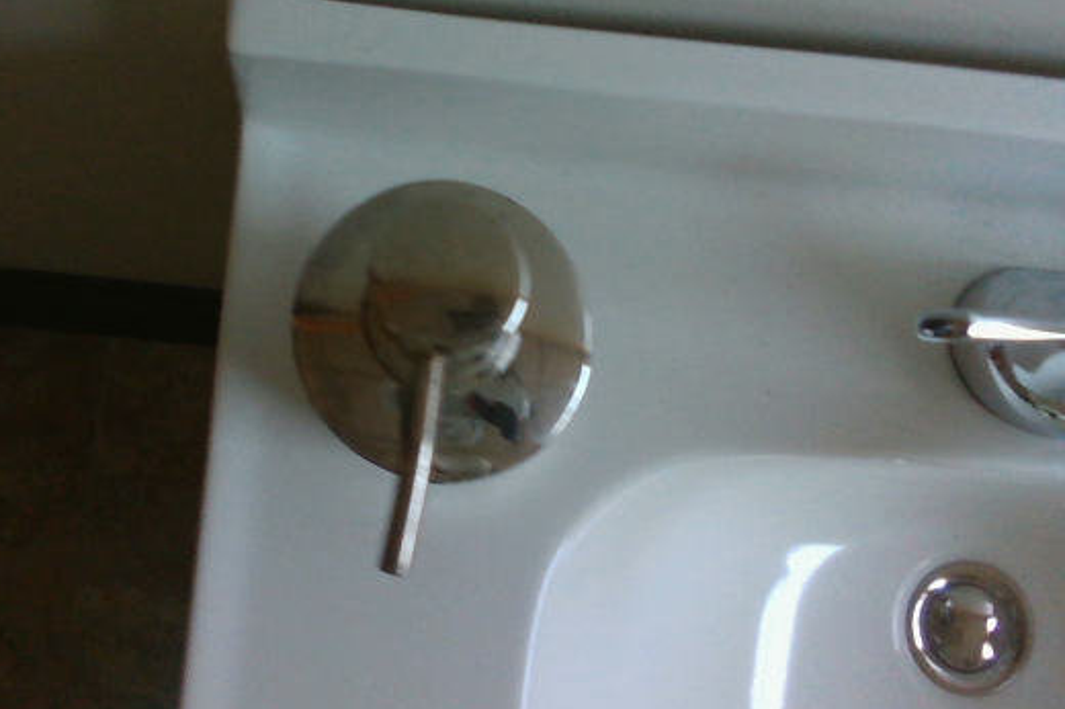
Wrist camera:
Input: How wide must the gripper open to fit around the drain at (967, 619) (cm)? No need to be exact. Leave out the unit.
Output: 5
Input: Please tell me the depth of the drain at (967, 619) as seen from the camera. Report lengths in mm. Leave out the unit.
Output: 519
